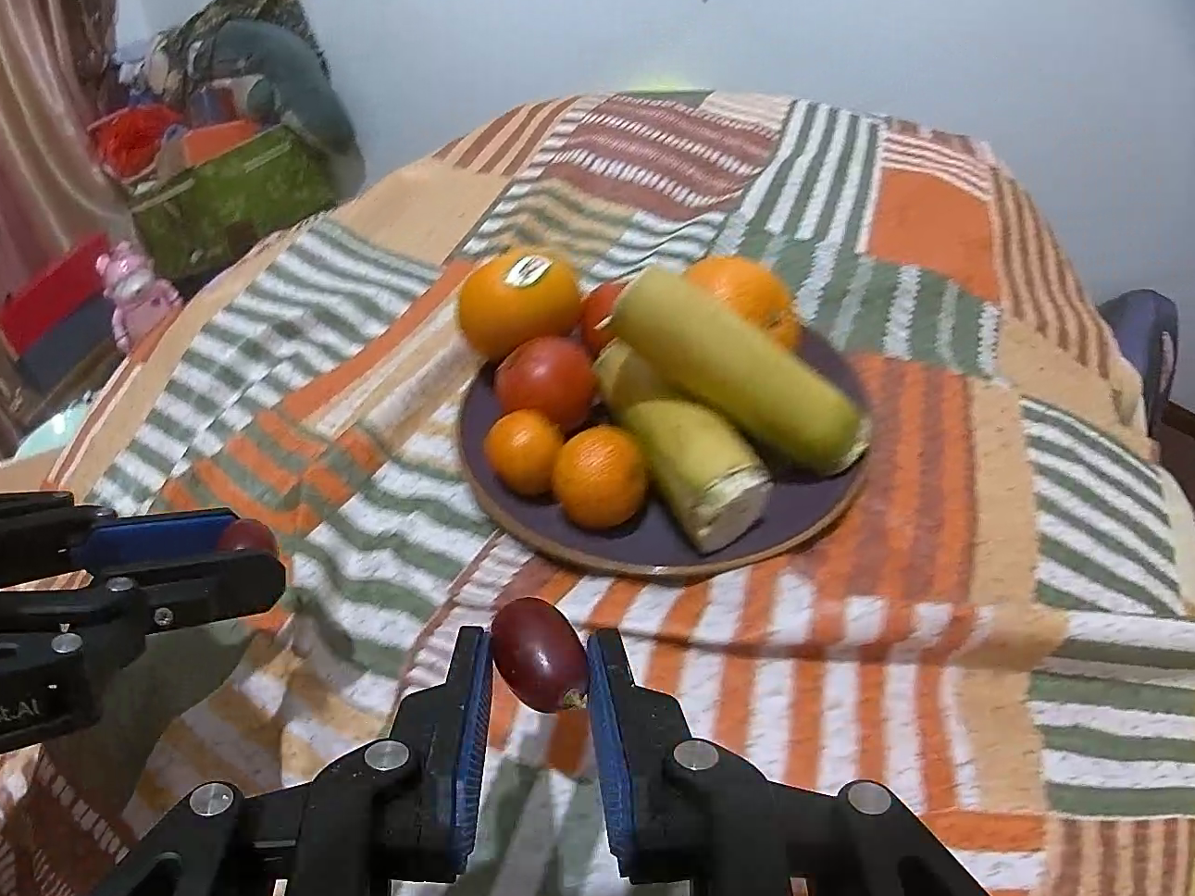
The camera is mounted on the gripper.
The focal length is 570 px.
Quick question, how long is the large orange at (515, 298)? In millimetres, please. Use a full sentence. The span of the large orange at (515, 298) along its longest direction is 60 millimetres.
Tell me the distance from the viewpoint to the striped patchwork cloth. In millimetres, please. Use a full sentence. The striped patchwork cloth appears at a camera distance of 140 millimetres.
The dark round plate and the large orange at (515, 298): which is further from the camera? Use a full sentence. Of the dark round plate and the large orange at (515, 298), the one sitting further away is the large orange.
